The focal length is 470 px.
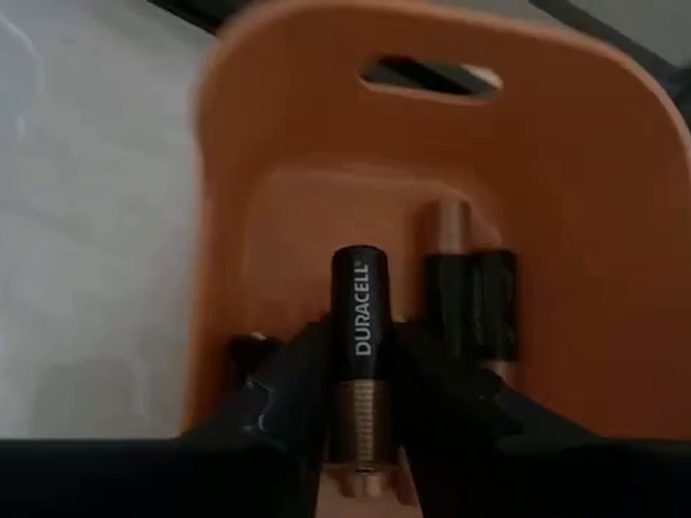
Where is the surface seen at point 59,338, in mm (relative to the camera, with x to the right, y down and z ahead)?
(-78, 22, 121)

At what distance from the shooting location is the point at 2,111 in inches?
4.99

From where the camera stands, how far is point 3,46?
0.130 m

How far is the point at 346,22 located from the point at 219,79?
0.026 m

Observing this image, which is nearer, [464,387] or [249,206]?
[464,387]

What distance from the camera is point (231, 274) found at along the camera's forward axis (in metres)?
0.126

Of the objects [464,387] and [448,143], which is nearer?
[464,387]

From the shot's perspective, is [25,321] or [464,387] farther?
[25,321]

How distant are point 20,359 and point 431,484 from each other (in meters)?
0.108

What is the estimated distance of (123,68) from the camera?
0.138 metres

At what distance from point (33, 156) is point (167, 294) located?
55 mm

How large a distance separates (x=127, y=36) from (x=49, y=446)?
0.142m

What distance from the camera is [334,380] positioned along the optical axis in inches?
3.77

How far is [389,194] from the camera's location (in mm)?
140

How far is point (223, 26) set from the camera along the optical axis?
0.141 m

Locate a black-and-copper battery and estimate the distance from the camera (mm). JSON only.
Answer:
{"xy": [359, 311], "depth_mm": 98}

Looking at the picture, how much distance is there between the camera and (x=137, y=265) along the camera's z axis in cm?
13.0

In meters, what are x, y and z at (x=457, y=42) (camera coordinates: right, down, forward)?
(0.022, -0.043, 0.094)
